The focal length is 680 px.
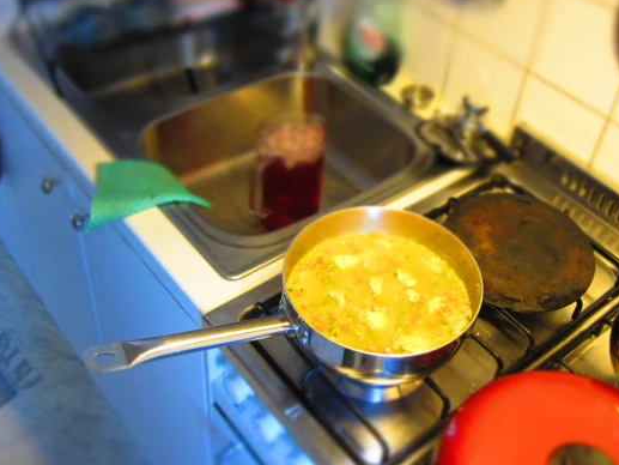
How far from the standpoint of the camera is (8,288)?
697mm

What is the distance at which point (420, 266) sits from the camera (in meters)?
0.89

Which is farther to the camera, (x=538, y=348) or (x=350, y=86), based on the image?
(x=350, y=86)

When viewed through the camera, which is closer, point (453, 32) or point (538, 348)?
point (538, 348)

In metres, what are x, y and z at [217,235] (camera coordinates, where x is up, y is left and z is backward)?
(0.00, 0.13, -0.99)

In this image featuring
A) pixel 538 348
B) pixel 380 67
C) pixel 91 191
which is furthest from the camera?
pixel 380 67

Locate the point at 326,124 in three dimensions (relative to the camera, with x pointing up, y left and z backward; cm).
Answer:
(21, -3, -133)

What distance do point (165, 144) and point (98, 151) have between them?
16 cm

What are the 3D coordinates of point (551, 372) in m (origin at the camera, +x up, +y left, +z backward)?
(-0.15, -0.26, -0.72)

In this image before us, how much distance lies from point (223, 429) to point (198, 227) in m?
0.29

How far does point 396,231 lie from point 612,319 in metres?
0.31

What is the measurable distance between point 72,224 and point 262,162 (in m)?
0.34

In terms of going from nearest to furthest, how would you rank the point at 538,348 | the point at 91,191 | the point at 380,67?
1. the point at 538,348
2. the point at 91,191
3. the point at 380,67

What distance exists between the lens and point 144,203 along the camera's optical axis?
3.29 ft

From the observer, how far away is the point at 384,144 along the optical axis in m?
1.26

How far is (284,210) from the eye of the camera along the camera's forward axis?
3.92 feet

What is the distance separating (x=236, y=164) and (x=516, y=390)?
79 centimetres

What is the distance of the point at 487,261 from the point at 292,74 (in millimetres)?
615

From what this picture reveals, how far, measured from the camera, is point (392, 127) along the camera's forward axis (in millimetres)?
1228

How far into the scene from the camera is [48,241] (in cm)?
130

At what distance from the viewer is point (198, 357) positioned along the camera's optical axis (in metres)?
0.97

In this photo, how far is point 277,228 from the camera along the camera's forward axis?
1179 millimetres

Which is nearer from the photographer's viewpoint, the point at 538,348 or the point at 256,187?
the point at 538,348
